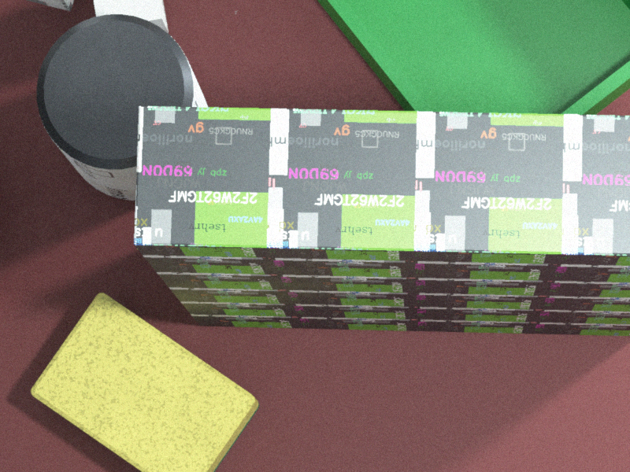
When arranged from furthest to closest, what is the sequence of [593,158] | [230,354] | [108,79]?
[230,354] → [108,79] → [593,158]

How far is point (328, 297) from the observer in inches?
50.29

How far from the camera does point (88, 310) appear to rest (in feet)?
4.557

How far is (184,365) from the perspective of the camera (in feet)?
4.536

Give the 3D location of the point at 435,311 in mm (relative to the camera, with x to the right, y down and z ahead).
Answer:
(56, 35, 1322)

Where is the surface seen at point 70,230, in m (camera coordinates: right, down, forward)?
(-0.123, -0.003, 1.433)

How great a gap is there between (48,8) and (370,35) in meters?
0.171

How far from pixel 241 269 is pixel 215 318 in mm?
208

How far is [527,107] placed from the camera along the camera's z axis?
1.428m

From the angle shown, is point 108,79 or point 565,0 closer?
point 108,79

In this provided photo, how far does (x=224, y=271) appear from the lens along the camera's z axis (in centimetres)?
119.0

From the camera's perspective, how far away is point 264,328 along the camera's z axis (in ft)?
4.666

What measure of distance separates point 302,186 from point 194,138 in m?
0.047

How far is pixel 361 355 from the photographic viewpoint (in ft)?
4.653

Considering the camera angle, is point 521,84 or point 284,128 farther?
point 521,84

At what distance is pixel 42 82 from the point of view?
1332 mm

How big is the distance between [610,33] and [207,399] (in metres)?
0.275
